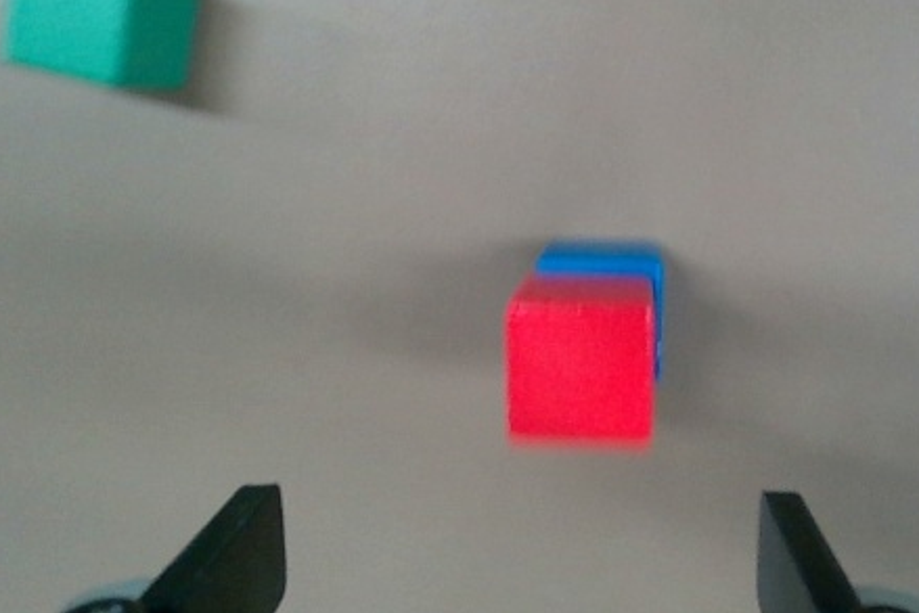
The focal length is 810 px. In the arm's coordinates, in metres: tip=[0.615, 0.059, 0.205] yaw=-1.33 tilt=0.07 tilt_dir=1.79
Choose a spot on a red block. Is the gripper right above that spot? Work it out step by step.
Red block: at (580, 333)
Going straight down, the gripper lands at: (570, 364)
Error right in the picture ~ 0.004 m
Error up in the picture ~ 0.010 m
Picture right, in the arm's axes = (cos(yaw), sin(yaw)) = (cos(-1.33), sin(-1.33)) = (0.238, -0.971)
Picture up, in the arm's axes = (-sin(yaw), cos(yaw)) = (0.971, 0.238)
Move = error right * picture right + error up * picture up = 0.004 * (0.238, -0.971) + 0.010 * (0.971, 0.238) = (0.011, -0.002) m
New position = tip + move = (0.615, 0.059) + (0.011, -0.002) = (0.626, 0.057) m
Distance to move = sqrt(0.011**2 + (-0.002)**2) = 0.011 m
Lined up (within 0.02 m)? 0.011 < 0.02, so yes
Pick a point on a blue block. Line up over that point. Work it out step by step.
Blue block: at (585, 256)
Going straight down, the gripper lands at: (570, 364)
Error right in the picture ~ 0.001 m
Error up in the picture ~ 0.024 m
Picture right, in the arm's axes = (cos(yaw), sin(yaw)) = (cos(-1.33), sin(-1.33)) = (0.238, -0.971)
Picture up, in the arm's axes = (-sin(yaw), cos(yaw)) = (0.971, 0.238)
Move = error right * picture right + error up * picture up = 0.001 * (0.238, -0.971) + 0.024 * (0.971, 0.238) = (0.024, 0.005) m
New position = tip + move = (0.615, 0.059) + (0.024, 0.005) = (0.639, 0.064) m
Distance to move = sqrt(0.024**2 + 0.005**2) = 0.025 m
Lined up before moving (within 0.02 m)? 0.025 >= 0.02, so no
